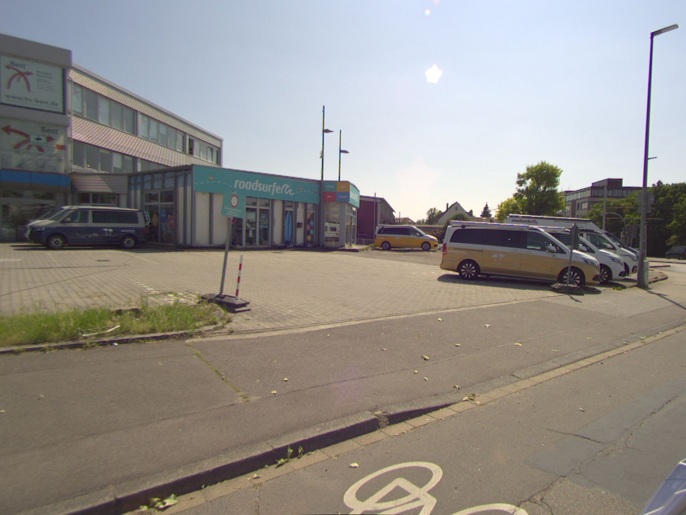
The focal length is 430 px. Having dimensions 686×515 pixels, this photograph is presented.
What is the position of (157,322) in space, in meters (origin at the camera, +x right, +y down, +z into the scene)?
(-2.43, 0.81, 5.64)

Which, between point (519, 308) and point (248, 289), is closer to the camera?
point (519, 308)

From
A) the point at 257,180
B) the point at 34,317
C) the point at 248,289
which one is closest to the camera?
the point at 34,317

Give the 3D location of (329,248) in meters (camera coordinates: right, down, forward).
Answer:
(-0.90, -0.56, 28.22)

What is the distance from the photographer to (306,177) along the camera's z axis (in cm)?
2785

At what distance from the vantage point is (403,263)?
19.2m

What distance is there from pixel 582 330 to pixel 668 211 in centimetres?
8601

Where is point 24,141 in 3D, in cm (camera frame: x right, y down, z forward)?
(-1796, -629, 2430)

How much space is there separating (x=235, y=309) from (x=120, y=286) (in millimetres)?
3579

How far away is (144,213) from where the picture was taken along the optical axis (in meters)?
22.1

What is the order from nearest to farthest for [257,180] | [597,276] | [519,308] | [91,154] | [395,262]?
[519,308] → [597,276] → [395,262] → [257,180] → [91,154]

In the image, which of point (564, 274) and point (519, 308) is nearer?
point (519, 308)

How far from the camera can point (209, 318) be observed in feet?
20.8

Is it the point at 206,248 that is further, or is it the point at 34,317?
the point at 206,248

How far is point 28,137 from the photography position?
24.4 m

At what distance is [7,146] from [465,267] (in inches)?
1001

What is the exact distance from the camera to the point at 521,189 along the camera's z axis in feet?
212

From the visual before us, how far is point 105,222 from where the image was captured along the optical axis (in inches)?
816

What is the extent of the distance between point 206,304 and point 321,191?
2275 cm

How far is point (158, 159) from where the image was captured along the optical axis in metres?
36.9

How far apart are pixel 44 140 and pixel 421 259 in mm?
22563

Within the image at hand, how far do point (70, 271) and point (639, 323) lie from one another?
13762 mm

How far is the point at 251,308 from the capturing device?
24.9 feet
